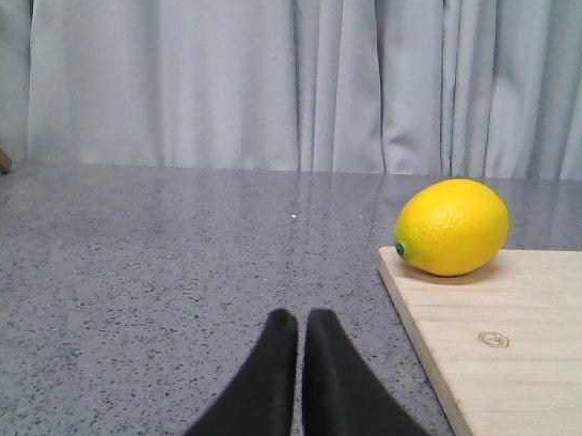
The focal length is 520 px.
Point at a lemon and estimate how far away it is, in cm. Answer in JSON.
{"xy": [452, 227], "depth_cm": 35.1}
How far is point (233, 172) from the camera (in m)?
0.71
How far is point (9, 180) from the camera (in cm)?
62.8
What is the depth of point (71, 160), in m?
0.72
